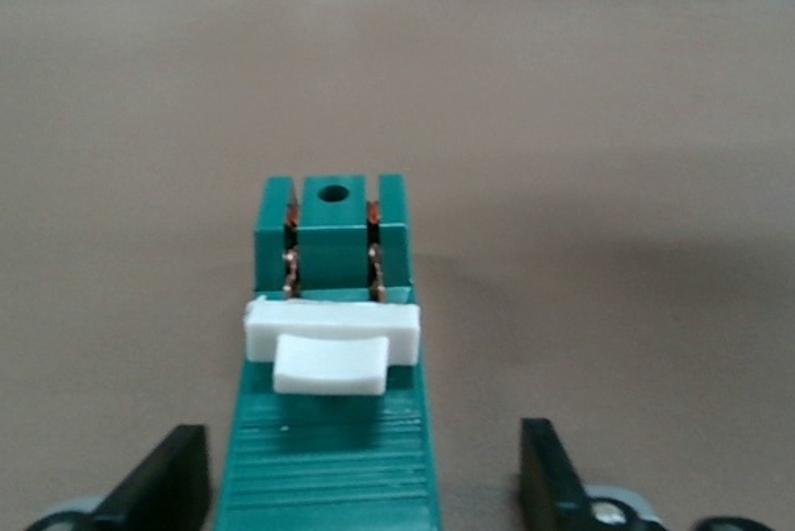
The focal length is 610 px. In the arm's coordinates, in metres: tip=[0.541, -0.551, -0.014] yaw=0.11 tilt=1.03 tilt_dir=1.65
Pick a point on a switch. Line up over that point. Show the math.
Switch: at (329, 454)
Going straight down, the gripper lands at: (366, 441)
Error right in the picture ≈ -0.005 m
Error up in the picture ≈ -0.028 m
Picture right, in the arm's axes = (cos(yaw), sin(yaw)) = (cos(0.11), sin(0.11)) = (0.994, 0.110)
Picture up, in the arm's axes = (-sin(yaw), cos(yaw)) = (-0.110, 0.994)
Move = error right × picture right + error up × picture up = -0.005 × (0.994, 0.110) + (-0.028) × (-0.110, 0.994) = (-0.002, -0.028) m
Goal = tip + move = (0.541, -0.551) + (-0.002, -0.028) = (0.539, -0.579) m
Length of the move = √((-0.002)² + (-0.028)²) = 0.028 m
Lined up before the move (within 0.02 m)? 0.028 ≥ 0.02, so no
